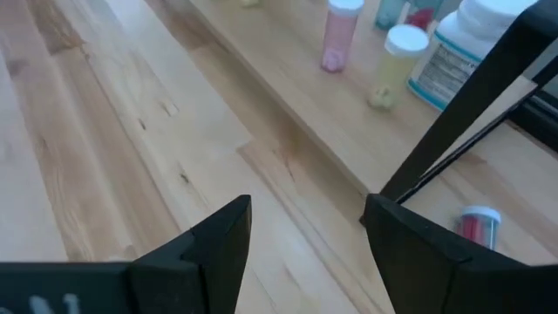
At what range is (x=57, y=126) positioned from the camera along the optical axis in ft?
0.898

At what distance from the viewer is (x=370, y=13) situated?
300 mm

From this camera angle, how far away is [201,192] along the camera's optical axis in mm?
241

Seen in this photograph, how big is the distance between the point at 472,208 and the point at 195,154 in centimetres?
23.6

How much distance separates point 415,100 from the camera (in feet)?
0.779

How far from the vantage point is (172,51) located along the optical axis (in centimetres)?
33.2

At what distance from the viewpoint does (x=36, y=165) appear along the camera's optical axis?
9.88 inches

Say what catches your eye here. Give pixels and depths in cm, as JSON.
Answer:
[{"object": "red bottle", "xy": [475, 228], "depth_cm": 21.3}]

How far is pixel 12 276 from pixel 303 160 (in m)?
0.230

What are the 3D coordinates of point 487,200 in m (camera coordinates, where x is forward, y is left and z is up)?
(0.241, -0.177, -0.035)

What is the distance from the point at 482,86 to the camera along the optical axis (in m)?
0.096

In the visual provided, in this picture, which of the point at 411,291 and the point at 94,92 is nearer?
the point at 411,291

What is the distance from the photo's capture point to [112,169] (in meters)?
0.251

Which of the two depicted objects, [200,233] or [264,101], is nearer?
[200,233]

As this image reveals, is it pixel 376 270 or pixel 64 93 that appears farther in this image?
pixel 64 93

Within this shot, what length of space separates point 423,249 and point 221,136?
0.746ft

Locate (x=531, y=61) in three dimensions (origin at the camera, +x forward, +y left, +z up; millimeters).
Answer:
(82, -73, 29)

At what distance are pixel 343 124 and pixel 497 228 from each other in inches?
5.54
